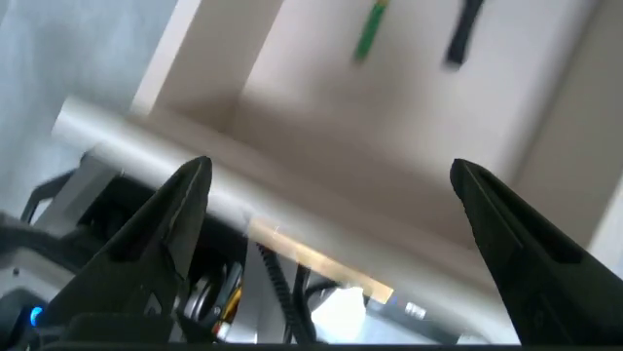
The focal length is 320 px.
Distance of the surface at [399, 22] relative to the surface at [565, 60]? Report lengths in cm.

18.8 cm

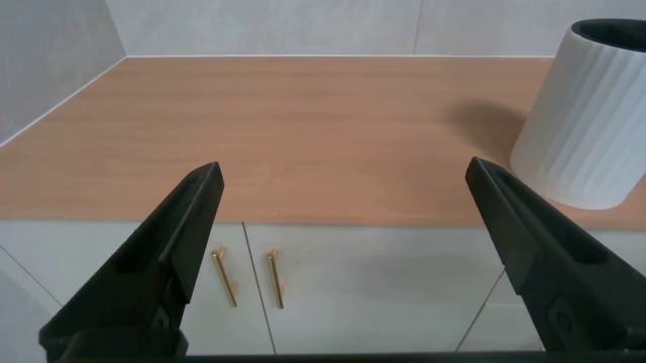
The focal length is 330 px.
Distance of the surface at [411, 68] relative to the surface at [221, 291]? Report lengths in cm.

66.3 cm

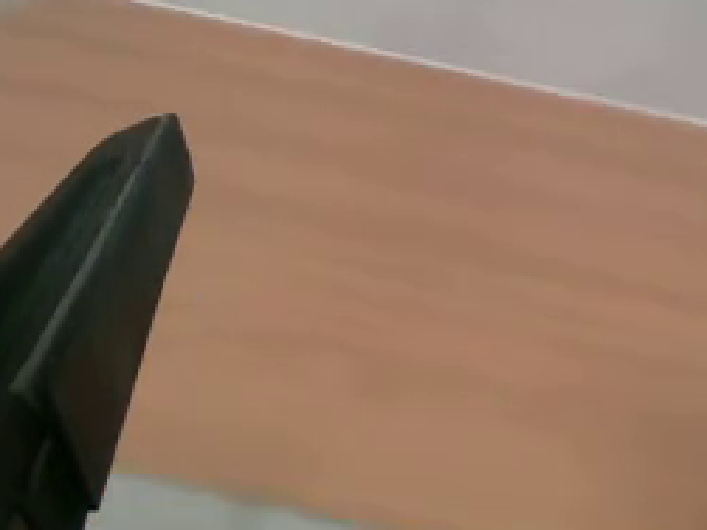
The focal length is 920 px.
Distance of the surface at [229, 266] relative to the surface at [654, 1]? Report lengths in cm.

52.8 cm

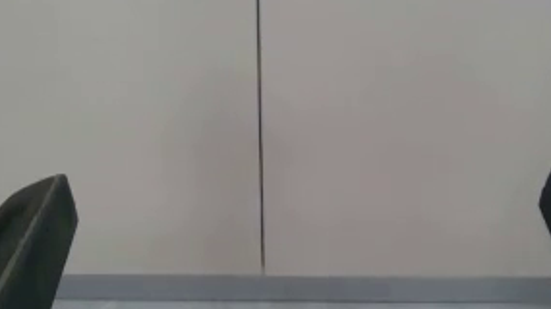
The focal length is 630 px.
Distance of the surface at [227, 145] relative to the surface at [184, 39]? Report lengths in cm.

14.0 cm

